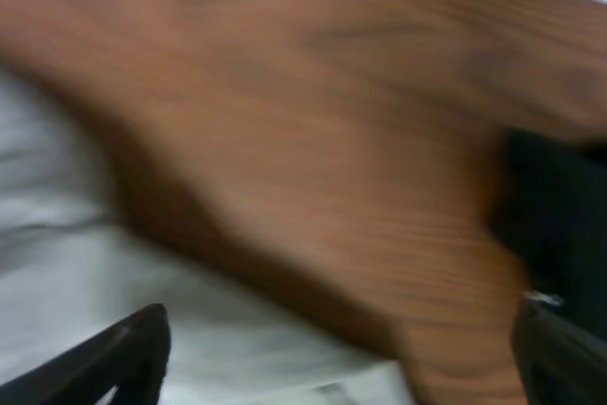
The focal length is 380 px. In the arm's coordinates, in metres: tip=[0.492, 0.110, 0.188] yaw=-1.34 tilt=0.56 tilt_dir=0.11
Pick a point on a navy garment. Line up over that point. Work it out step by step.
Navy garment: pixel (600, 219)
Going straight down, the gripper lands at: (319, 273)
Offset right in the picture ≈ 0.236 m
Offset up in the picture ≈ 0.044 m
Picture right, in the arm's axes = (cos(yaw), sin(yaw)) = (cos(-1.34), sin(-1.34)) = (0.229, -0.973)
Picture up, in the arm's axes = (-sin(yaw), cos(yaw)) = (0.973, 0.229)
Move = offset right * picture right + offset up * picture up = 0.236 * (0.229, -0.973) + 0.044 * (0.973, 0.229) = (0.097, -0.220) m
Target = tip + move = (0.492, 0.110) + (0.097, -0.220) = (0.589, -0.110) m
Length of the move = sqrt(0.097^2 + (-0.220)^2) = 0.240 m
Lined up already (within 0.02 m)? 0.240 >= 0.02, so no
